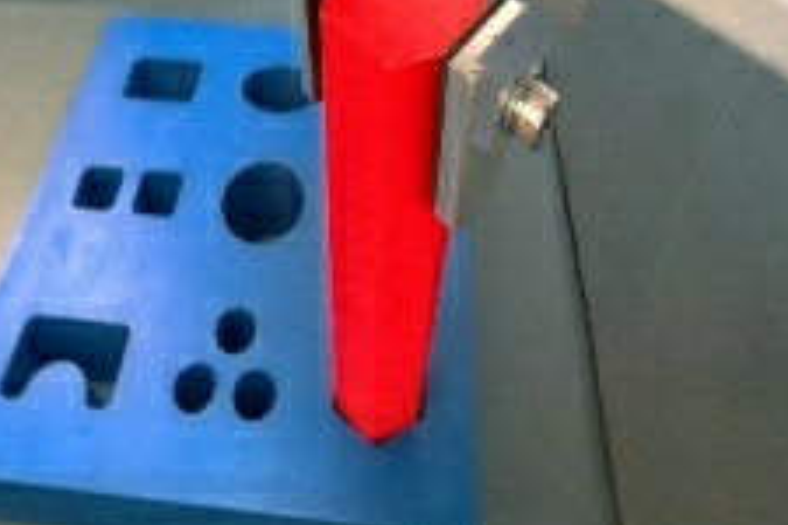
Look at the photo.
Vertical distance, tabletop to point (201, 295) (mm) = 50
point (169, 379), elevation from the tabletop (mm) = 50
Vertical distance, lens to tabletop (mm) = 272
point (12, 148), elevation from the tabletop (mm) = 0
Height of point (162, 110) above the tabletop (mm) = 50
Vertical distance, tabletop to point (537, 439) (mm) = 0
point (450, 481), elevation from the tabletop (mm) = 50
